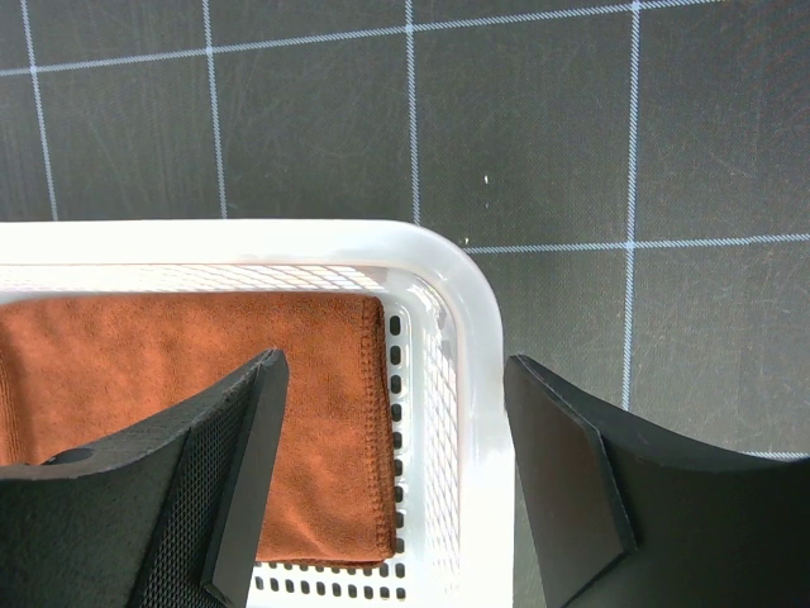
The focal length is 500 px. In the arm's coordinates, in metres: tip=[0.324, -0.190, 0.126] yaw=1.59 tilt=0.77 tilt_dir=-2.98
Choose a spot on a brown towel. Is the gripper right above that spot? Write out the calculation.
Brown towel: pixel (91, 366)
Where the gripper would land: (426, 318)
Offset right in the picture ≈ -0.180 m
Offset up in the picture ≈ -0.029 m
Picture right, in the arm's axes = (cos(yaw), sin(yaw)) = (cos(1.59), sin(1.59)) = (-0.019, 1.000)
Picture up, in the arm's axes = (-sin(yaw), cos(yaw)) = (-1.000, -0.019)
Move = offset right × picture right + offset up × picture up = -0.180 × (-0.019, 1.000) + (-0.029) × (-1.000, -0.019) = (0.032, -0.179) m
Target = tip + move = (0.324, -0.190) + (0.032, -0.179) = (0.356, -0.369) m
Distance to move = √(0.032² + (-0.179)²) = 0.182 m
Lined up (within 0.02 m)? 0.182 ≥ 0.02, so no
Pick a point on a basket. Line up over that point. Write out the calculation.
Basket: pixel (211, 253)
Where the gripper would land: (426, 318)
Offset right in the picture ≈ -0.062 m
Offset up in the picture ≈ 0.033 m
Picture right, in the arm's axes = (cos(yaw), sin(yaw)) = (cos(1.59), sin(1.59)) = (-0.019, 1.000)
Picture up, in the arm's axes = (-sin(yaw), cos(yaw)) = (-1.000, -0.019)
Move = offset right × picture right + offset up × picture up = -0.062 × (-0.019, 1.000) + 0.033 × (-1.000, -0.019) = (-0.032, -0.063) m
Target = tip + move = (0.324, -0.190) + (-0.032, -0.063) = (0.292, -0.253) m
Distance to move = √((-0.032)² + (-0.063)²) = 0.071 m
Already lined up (within 0.02 m)? 0.071 ≥ 0.02, so no
